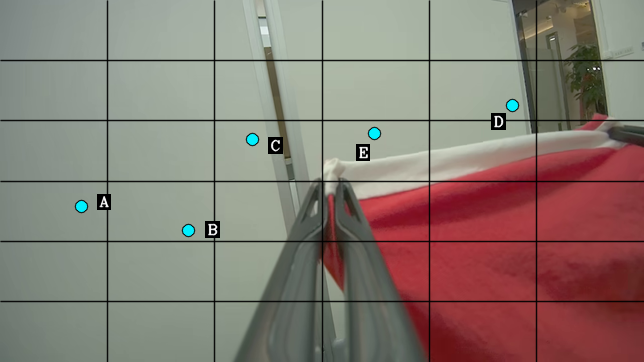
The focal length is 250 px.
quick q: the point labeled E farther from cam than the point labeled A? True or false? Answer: true
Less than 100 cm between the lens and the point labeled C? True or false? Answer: true
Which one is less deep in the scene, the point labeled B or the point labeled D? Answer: the point labeled B
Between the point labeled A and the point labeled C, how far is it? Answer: 38.3 cm
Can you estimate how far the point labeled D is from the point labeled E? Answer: 48.2 cm
